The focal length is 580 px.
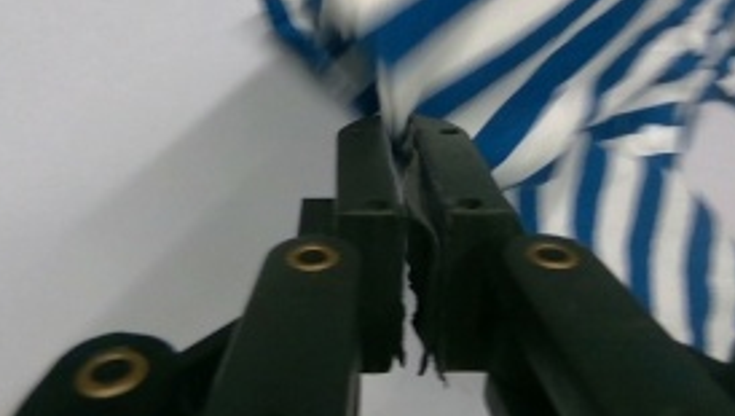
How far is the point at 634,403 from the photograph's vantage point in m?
0.053

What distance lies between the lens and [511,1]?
138 mm

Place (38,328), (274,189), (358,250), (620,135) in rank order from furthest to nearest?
(620,135)
(274,189)
(38,328)
(358,250)

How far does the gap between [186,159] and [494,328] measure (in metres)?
0.122

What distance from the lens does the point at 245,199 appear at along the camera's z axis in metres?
0.173

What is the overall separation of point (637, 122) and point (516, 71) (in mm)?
83

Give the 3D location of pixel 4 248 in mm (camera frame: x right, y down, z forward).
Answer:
(-97, 11, 152)

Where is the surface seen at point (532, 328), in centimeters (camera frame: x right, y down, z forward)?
(1.9, 1.4, 6.7)

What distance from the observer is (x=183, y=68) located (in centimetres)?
18.7

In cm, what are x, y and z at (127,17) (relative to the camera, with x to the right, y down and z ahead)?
(-8.1, -6.4, 19.1)

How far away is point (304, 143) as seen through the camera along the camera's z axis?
0.185 metres

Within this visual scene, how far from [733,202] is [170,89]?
20.2 cm

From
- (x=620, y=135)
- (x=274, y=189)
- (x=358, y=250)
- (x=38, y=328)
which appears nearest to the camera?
(x=358, y=250)

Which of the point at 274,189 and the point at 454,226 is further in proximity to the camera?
the point at 274,189

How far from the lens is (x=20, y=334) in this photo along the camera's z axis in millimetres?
145

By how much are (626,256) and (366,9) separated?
122mm

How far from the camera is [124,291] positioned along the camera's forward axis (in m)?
0.155

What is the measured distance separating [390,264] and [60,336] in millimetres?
105

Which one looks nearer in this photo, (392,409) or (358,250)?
(358,250)

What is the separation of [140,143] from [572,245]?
0.136 meters

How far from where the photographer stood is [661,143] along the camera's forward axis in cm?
21.1

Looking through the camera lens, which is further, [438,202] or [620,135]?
[620,135]

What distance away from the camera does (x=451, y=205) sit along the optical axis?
84 millimetres
